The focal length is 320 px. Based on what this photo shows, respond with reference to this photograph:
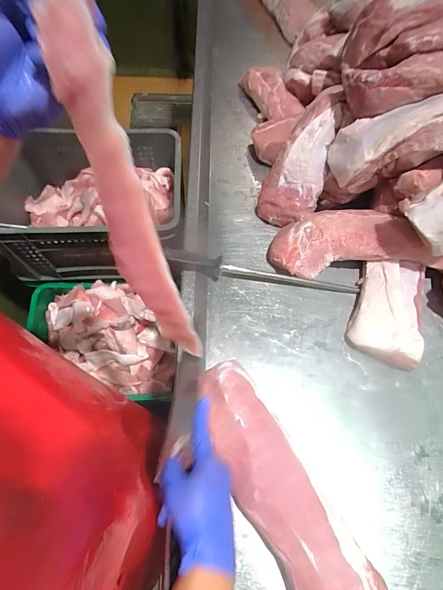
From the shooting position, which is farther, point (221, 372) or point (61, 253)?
point (61, 253)

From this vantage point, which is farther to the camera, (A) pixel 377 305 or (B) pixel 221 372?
(A) pixel 377 305

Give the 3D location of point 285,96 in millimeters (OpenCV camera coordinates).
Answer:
(187, -585, 945)

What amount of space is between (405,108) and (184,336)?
634mm

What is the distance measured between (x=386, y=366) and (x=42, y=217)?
1047 millimetres

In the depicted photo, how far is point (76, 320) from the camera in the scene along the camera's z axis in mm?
941

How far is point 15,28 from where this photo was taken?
0.233 meters

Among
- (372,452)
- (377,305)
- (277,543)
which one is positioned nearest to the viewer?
(277,543)

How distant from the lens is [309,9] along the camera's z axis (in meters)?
1.321

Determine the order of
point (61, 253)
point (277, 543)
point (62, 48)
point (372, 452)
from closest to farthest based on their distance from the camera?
1. point (62, 48)
2. point (277, 543)
3. point (372, 452)
4. point (61, 253)

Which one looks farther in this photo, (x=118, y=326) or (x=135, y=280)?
(x=118, y=326)

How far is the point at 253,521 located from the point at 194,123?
0.874m

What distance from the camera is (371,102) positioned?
2.140 feet

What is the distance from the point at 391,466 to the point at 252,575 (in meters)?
0.273

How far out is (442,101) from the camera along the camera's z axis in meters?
0.599

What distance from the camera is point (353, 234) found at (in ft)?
2.201

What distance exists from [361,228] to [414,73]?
300mm

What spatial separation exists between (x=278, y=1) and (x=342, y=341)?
5.151 ft

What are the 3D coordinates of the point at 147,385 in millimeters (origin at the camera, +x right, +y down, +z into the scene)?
(-237, 290, 1028)

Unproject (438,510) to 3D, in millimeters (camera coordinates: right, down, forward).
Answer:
(340, 340, 506)

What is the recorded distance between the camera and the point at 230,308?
640 mm

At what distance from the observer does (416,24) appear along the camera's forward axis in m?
0.712

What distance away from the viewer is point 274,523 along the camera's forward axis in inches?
17.60
